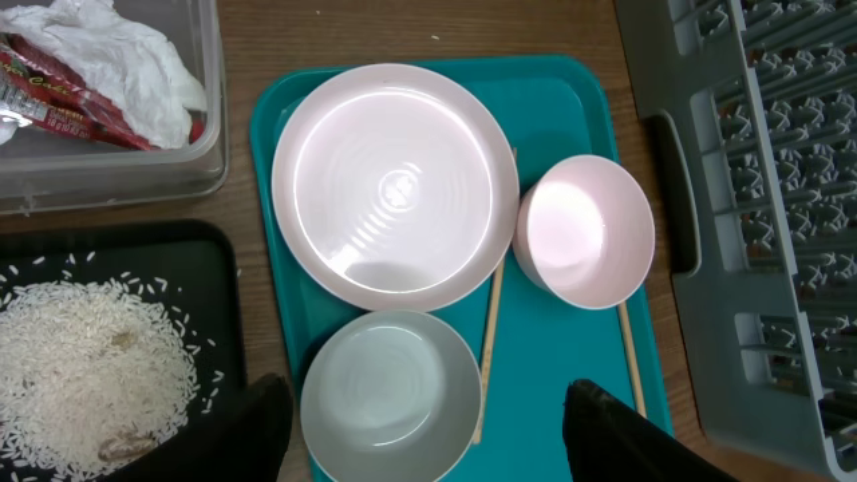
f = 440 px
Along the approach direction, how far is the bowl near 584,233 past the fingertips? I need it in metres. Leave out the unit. 0.273
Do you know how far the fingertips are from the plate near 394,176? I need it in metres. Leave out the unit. 0.259
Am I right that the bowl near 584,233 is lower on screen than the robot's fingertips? no
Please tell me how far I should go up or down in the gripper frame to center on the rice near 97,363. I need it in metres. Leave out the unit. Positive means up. -0.114
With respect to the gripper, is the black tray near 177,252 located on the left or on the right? left
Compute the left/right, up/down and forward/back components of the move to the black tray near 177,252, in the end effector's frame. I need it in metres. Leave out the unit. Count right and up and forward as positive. (-0.169, -0.062, 0.187)
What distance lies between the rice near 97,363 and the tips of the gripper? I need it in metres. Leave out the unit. 0.272
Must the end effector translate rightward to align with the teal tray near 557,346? yes
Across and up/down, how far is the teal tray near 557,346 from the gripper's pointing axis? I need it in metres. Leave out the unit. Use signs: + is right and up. (0.110, -0.171)
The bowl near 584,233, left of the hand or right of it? right
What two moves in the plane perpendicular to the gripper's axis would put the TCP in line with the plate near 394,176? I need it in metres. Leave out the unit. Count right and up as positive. (-0.027, -0.030)
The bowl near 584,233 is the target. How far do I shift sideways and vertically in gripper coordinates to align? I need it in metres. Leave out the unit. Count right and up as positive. (0.135, -0.088)
